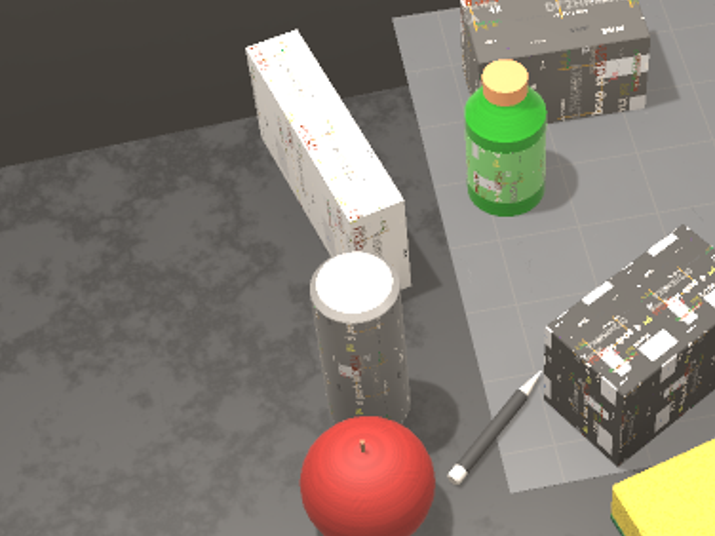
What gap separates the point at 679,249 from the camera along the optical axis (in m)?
1.109

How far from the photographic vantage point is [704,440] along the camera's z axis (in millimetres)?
1119

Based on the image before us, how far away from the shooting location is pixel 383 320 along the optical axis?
1.043 metres

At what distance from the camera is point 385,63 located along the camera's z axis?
1762 mm

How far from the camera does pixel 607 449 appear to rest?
110.8 centimetres

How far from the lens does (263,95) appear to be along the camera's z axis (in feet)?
4.055
